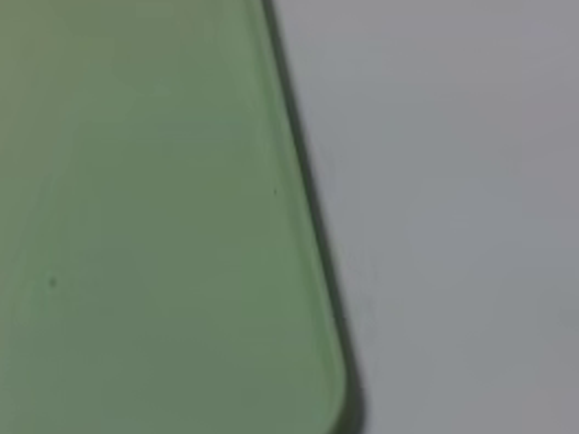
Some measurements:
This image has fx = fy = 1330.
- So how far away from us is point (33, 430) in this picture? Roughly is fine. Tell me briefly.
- Close to 39 centimetres.
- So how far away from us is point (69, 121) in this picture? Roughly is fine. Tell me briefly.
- Close to 46 centimetres.
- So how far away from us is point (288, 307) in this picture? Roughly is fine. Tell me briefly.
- Close to 41 centimetres.
